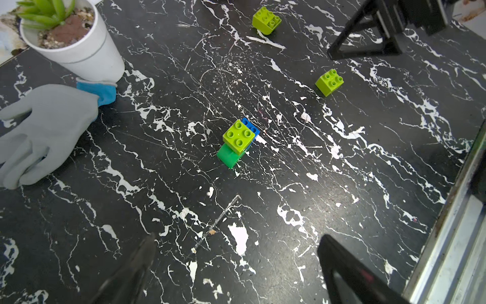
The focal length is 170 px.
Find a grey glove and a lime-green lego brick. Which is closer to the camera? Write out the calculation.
Grey glove: at (63, 107), depth ≈ 24.9 cm
Lime-green lego brick: at (329, 81), depth ≈ 29.5 cm
Compare the depths: 24.9 < 29.5
Closer to the camera: grey glove
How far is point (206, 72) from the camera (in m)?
0.31
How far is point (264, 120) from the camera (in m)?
0.29
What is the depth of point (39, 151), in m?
0.24
